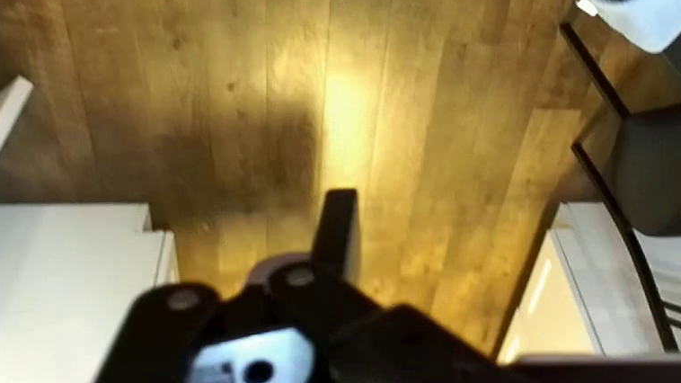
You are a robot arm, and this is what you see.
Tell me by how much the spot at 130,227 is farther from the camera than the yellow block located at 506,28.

I can't find the yellow block in this picture.

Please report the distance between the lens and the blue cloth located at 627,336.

I can't find the blue cloth in this picture.

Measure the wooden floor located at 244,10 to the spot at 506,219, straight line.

Close to 1.02 m.

